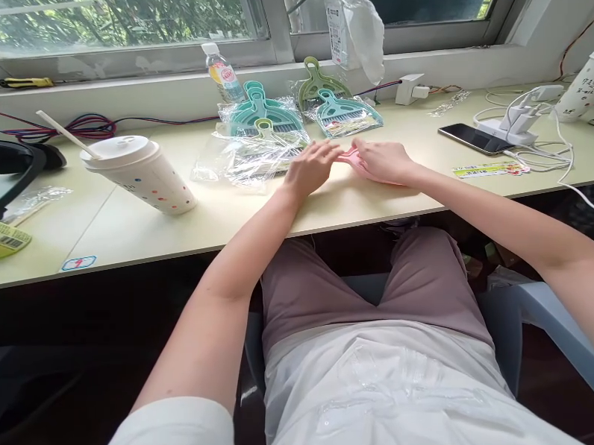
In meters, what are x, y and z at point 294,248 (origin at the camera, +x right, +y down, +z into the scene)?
(-0.005, 0.087, 0.614)

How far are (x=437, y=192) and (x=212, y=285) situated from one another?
11.99 inches

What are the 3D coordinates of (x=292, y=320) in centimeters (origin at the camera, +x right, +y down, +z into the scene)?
(-0.6, 23.4, 45.1)

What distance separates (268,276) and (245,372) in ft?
0.699

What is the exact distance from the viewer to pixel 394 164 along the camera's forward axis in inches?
12.58

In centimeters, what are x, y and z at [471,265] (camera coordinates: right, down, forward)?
(72.7, 24.1, 90.9)

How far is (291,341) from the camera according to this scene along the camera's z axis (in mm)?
415

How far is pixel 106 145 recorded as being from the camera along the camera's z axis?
345 mm

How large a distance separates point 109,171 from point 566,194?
1.312m

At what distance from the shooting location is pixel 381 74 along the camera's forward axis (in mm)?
567

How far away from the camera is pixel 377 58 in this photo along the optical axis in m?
0.537

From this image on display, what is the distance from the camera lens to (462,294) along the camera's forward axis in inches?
16.87

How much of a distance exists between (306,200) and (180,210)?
0.215 metres

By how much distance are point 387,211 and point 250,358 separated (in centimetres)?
41.7

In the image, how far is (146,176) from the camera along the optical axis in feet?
1.167

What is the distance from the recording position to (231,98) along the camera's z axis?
2.001 ft

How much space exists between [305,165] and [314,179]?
3.1cm

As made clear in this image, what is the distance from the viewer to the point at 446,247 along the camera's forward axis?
0.544 meters
